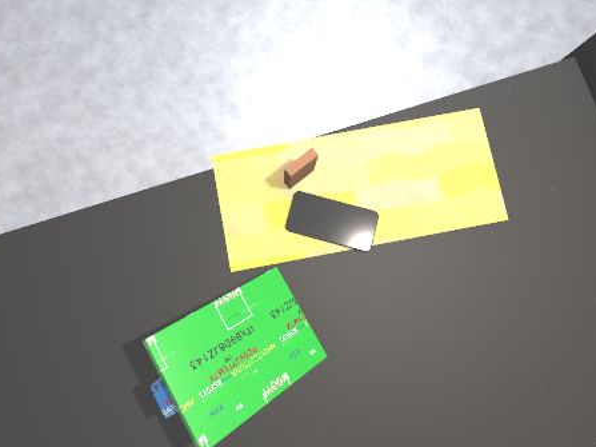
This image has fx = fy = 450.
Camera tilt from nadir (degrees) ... 7
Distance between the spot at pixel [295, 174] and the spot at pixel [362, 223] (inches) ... 6.1
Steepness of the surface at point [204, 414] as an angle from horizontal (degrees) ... 32
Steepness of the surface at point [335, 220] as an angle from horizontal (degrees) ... 0
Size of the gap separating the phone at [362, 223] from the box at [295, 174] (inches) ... 0.4
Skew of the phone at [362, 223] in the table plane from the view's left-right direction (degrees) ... 15
